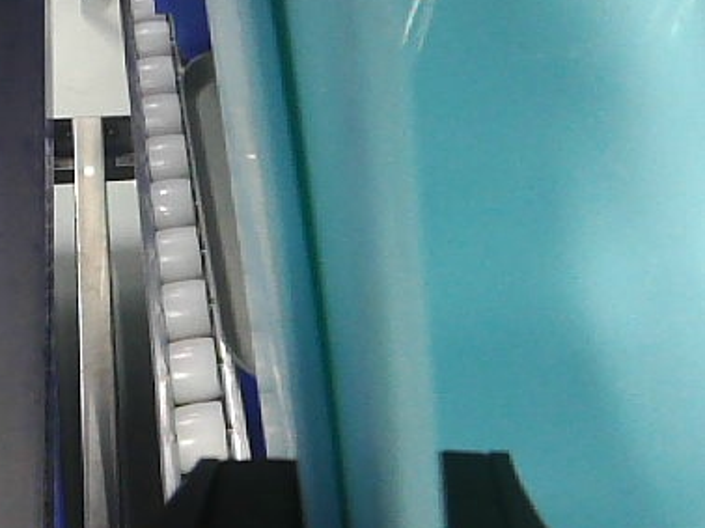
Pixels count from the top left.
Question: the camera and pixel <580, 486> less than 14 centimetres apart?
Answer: No

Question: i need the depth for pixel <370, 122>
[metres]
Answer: Roughly 0.068 metres

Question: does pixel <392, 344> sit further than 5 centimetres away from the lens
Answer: Yes

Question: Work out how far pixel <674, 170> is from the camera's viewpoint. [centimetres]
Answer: Roughly 22.4 centimetres

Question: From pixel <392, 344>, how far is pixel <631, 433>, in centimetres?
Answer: Roughly 17.3 centimetres

